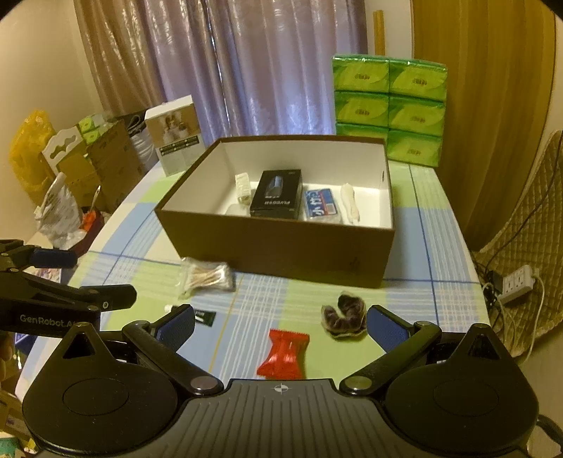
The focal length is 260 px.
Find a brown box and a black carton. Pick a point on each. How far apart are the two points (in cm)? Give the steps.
Brown box: pixel (282, 247), depth ≈ 34.3 cm
Black carton: pixel (278, 194), depth ≈ 46.4 cm
Gap across the image ≈ 9.3 cm
Depth gap = 46.4 - 34.3 = 12.1 cm
Straight-line distance = √(gap across the image² + depth gap²) = √(9.3² + 12.1²) = 15.3 cm
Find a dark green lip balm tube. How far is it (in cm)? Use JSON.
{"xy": [204, 316], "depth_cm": 36.1}
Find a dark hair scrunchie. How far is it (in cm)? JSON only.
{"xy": [345, 317], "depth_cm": 30.6}
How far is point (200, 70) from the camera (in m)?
1.23
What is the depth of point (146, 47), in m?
1.10
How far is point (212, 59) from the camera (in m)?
1.18
